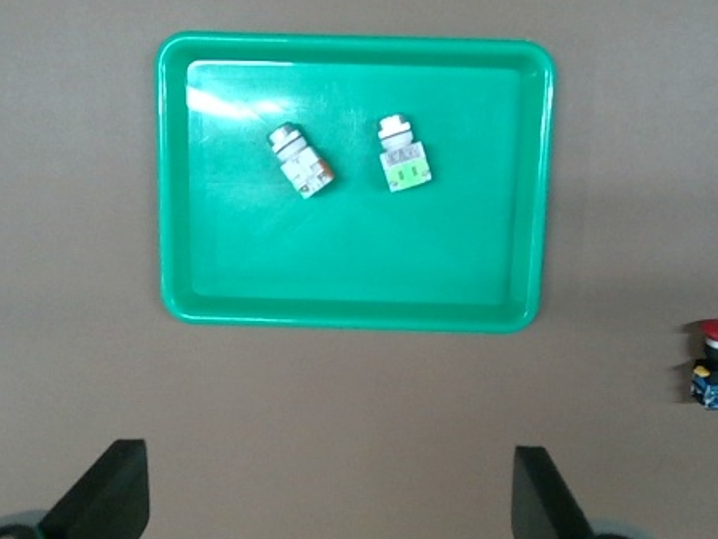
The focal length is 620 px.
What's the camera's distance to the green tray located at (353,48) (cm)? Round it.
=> 52
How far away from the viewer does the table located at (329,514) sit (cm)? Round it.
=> 63
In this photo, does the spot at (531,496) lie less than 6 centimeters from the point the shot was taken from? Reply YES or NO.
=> NO.
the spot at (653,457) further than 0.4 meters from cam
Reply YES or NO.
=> YES.
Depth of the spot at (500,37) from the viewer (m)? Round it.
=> 0.53
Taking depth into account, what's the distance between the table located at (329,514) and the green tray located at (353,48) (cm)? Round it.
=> 44
